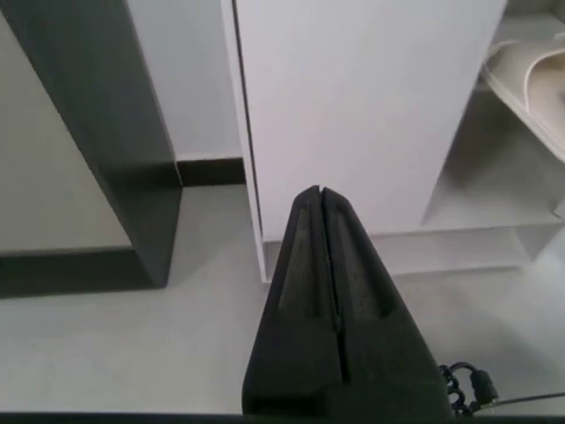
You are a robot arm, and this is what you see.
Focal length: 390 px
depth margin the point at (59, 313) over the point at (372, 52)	27.8 cm
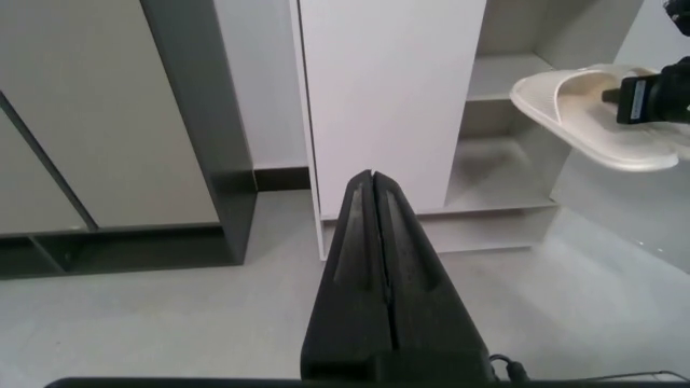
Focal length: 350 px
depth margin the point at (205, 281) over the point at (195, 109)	17.2 cm
